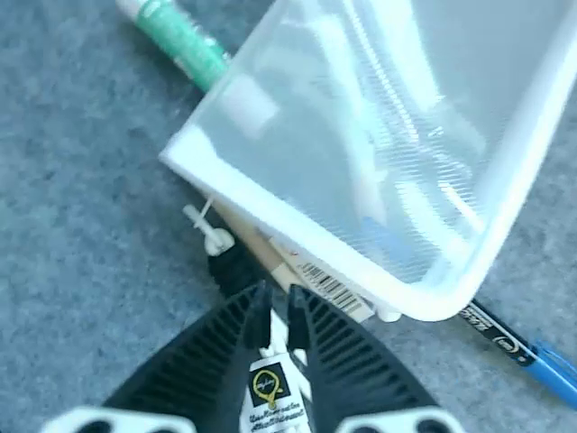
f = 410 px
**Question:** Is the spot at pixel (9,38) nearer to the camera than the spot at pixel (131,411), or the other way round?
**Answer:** The spot at pixel (131,411).

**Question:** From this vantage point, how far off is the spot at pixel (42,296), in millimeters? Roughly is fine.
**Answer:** 172 mm.

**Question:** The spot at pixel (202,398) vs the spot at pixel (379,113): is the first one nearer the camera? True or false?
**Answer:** True.

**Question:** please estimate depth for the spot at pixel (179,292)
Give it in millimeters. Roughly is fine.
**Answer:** 178 mm.

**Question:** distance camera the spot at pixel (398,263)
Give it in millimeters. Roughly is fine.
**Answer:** 184 mm.

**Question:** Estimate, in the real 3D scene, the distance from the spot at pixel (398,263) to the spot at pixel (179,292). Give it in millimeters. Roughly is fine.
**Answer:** 98 mm.

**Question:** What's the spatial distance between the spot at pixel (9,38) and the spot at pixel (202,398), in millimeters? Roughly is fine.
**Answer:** 181 mm.

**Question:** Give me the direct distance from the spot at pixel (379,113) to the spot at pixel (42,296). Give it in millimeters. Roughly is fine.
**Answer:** 168 mm.

